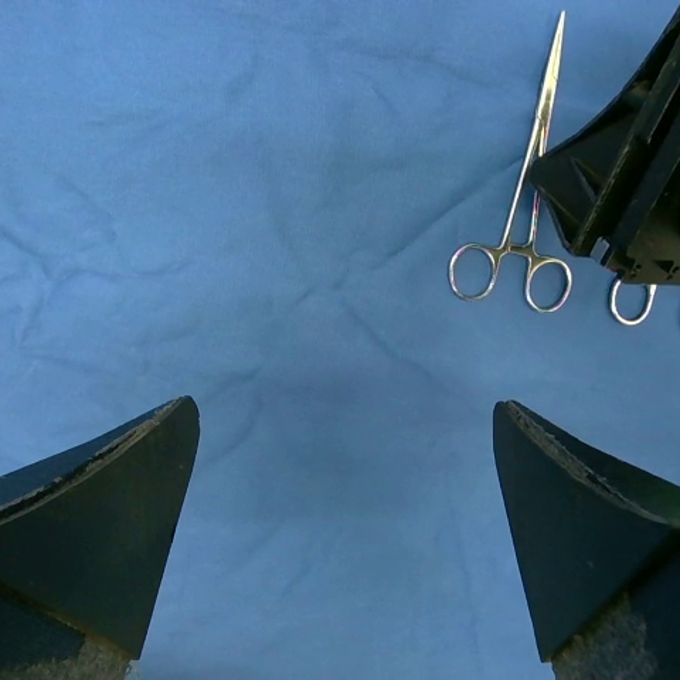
Q: Is the blue cloth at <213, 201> further left than the gripper is? Write 1 for yes and 0 for no.
A: 1
Q: So is the instrument at <496, 254> left of the fingers, or right of them?
A: right
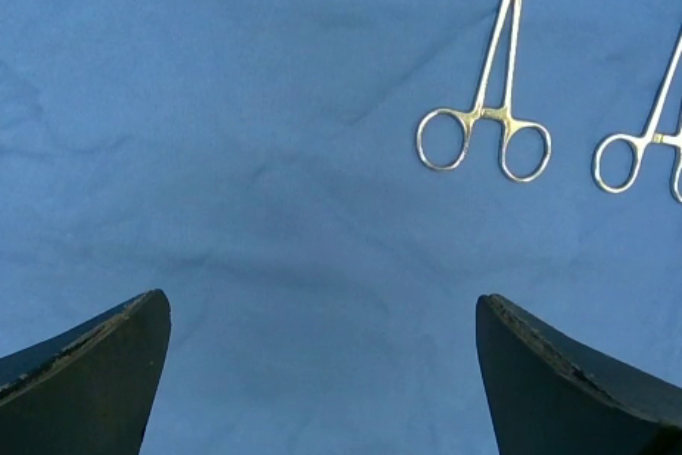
Q: Is the instrument at <501, 114> further left than the gripper is? Write 1 for yes and 0 for no.
A: 0
Q: So is the blue cloth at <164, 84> left of the fingers, or right of them?
A: left
